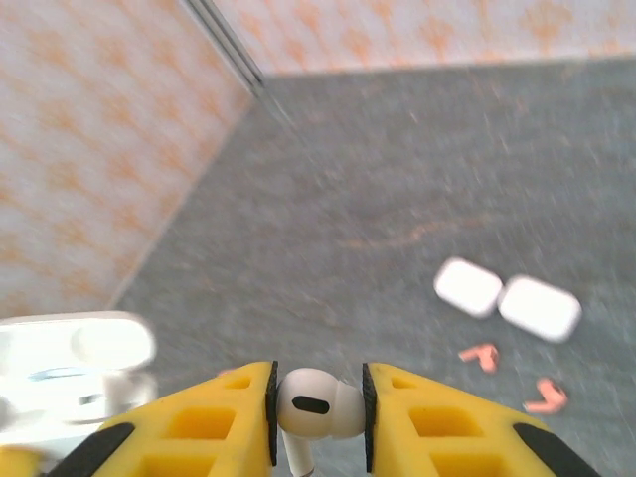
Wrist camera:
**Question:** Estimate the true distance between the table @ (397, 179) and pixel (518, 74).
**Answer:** 209 millimeters

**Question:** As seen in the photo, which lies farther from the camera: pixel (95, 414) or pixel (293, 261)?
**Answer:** pixel (293, 261)

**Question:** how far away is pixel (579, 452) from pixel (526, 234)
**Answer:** 193 millimeters

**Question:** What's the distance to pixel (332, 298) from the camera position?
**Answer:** 456 millimeters

